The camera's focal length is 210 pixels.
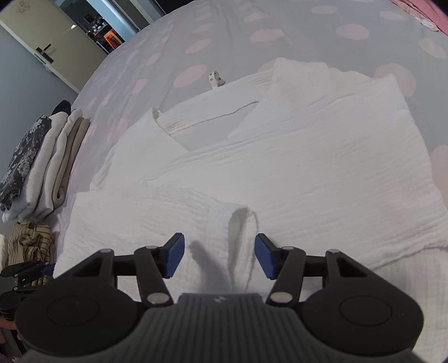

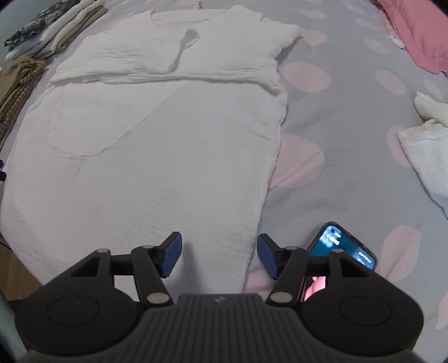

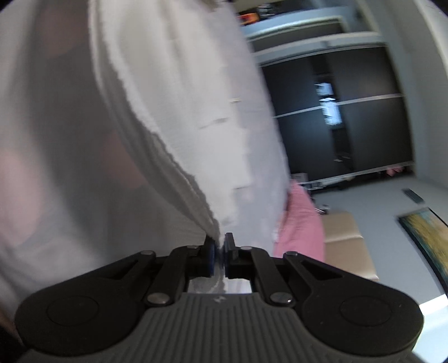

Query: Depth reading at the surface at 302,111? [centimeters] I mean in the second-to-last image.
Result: Its depth is about 23.4 cm.
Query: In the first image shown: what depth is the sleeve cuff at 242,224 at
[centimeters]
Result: Roughly 17.9 cm from the viewpoint.
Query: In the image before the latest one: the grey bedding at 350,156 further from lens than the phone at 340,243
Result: Yes.
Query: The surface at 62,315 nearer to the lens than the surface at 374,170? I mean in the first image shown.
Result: Yes.
